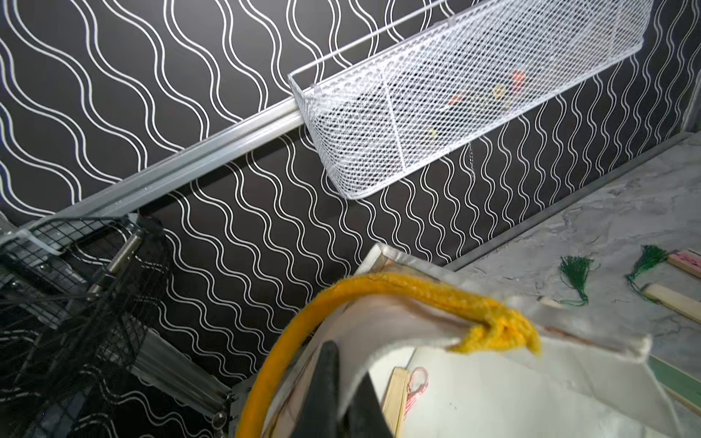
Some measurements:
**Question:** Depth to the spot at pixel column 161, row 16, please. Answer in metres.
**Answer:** Around 0.259 metres.

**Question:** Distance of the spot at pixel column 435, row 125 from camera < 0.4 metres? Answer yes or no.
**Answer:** yes

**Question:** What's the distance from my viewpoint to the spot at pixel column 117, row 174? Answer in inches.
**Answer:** Somewhere near 11.8 inches.

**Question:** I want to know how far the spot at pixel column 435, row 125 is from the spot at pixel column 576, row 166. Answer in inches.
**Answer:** They're about 18.6 inches apart.

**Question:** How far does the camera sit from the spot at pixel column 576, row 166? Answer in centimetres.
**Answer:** I'd estimate 50.8 centimetres.

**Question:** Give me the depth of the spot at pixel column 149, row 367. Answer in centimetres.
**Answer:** Approximately 37.6 centimetres.

